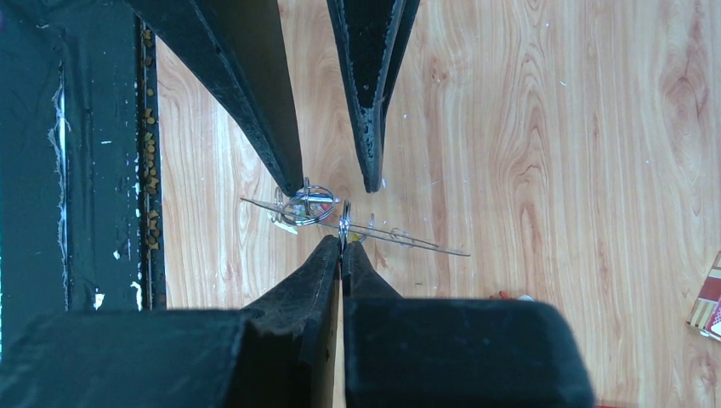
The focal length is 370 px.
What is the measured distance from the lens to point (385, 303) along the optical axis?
35 millimetres

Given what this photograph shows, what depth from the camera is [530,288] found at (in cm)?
37.3

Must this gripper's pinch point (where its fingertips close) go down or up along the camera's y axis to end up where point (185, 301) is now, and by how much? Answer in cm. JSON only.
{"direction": "down", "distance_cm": 7.5}

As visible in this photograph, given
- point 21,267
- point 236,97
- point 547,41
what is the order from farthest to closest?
point 547,41
point 21,267
point 236,97

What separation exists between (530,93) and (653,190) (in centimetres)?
17.3

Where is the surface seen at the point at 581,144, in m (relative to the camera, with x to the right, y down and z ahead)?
(0.237, -0.061, 0.382)

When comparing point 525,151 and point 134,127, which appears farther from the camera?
point 525,151

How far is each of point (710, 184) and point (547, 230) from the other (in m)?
0.197

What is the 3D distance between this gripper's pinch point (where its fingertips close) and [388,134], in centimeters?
23.2

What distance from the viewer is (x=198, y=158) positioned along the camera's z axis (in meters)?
0.344

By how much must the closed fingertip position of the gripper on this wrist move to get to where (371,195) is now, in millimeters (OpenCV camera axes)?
(21, -24, 210)

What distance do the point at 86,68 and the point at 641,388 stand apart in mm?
640

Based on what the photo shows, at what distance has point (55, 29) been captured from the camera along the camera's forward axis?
1.083 ft

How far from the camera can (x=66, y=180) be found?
32.9 centimetres

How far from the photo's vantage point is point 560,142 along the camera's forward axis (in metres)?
0.380

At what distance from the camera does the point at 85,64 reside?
1.095 ft

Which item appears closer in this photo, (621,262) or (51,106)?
(51,106)

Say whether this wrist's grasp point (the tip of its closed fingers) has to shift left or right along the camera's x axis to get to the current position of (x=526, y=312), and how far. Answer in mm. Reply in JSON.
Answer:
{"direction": "right", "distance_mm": 22}

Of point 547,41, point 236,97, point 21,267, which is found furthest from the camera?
point 547,41

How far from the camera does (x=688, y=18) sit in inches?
15.66

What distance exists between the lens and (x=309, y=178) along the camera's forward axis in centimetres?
35.3

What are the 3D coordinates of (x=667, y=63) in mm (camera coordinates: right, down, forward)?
(340, -151, 394)

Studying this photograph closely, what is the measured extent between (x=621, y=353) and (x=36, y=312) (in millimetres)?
572

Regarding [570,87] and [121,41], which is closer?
[121,41]

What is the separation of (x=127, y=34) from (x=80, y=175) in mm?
139

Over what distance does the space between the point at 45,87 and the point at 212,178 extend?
16.9 cm

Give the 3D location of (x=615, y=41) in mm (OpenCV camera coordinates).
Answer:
(280, -173, 389)
